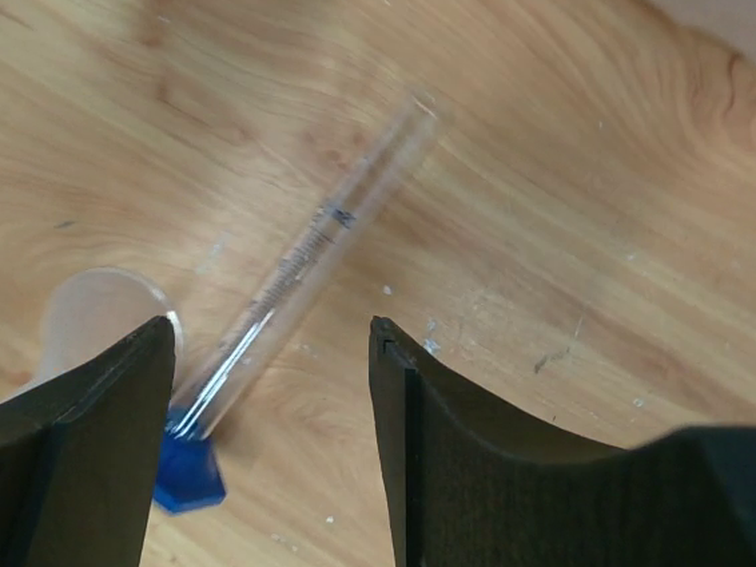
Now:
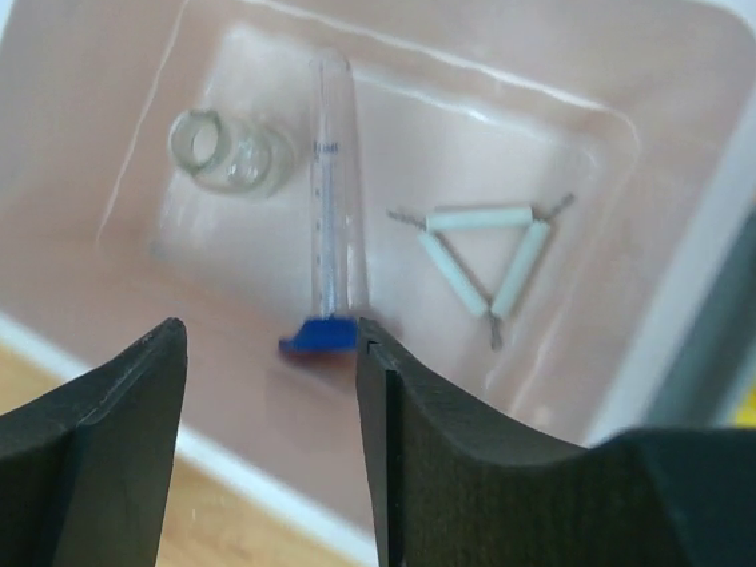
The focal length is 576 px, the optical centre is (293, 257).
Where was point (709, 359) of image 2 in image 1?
out of view
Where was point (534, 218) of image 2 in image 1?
out of view
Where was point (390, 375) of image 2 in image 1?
on the gripper
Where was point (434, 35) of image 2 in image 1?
out of view
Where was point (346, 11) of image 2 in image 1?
out of view
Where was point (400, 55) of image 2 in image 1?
out of view
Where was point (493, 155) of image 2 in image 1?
out of view
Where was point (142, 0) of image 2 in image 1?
out of view
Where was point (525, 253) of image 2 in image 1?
out of view
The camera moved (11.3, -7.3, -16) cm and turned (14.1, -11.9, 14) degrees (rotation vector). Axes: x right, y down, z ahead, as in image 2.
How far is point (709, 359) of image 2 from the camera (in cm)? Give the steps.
In image 1: out of view, so can't triangulate
Depth: about 17.2 cm
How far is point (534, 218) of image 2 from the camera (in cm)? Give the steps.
In image 1: out of view, so can't triangulate
Depth: about 30.9 cm
